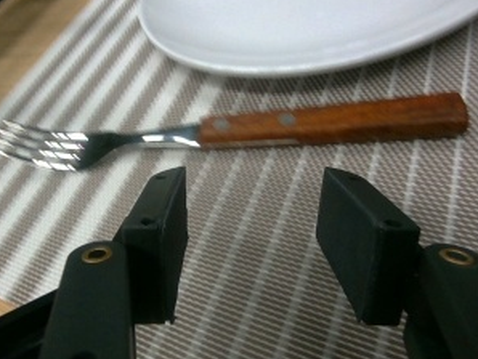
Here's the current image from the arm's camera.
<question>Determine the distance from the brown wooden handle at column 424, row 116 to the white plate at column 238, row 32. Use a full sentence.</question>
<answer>The vector from the brown wooden handle at column 424, row 116 to the white plate at column 238, row 32 has a length of 10.7cm.</answer>
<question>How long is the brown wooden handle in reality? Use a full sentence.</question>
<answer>Taking its longest dimension, the brown wooden handle measures about 9.7cm.</answer>
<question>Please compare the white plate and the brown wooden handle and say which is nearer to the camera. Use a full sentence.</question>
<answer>Of the brown wooden handle and the white plate, the one nearer the lens is the brown wooden handle.</answer>
